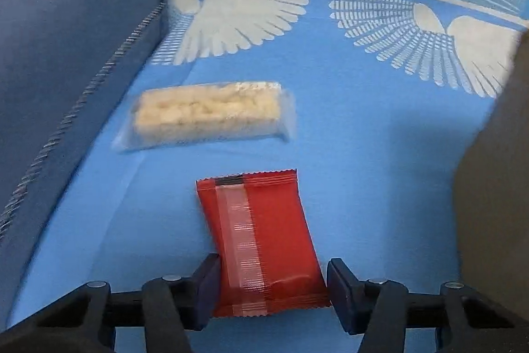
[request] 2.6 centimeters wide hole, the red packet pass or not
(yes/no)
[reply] No
